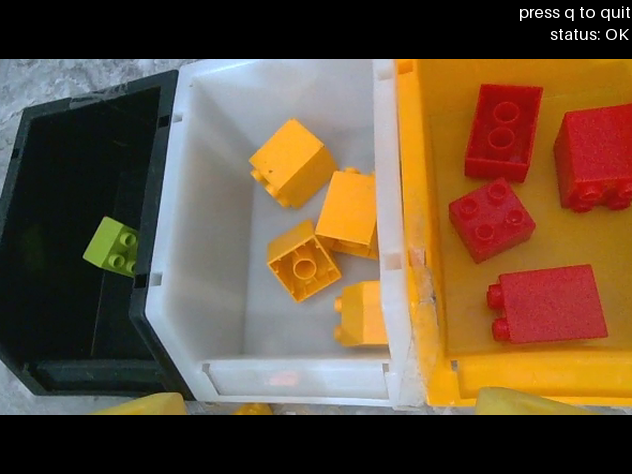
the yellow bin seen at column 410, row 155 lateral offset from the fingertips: 3 cm to the right
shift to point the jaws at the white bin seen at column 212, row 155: 7 cm to the left and 2 cm up
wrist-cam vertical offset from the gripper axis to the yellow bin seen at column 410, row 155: 3 cm up
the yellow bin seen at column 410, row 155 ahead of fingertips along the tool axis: 11 cm
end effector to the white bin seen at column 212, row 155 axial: 17 cm
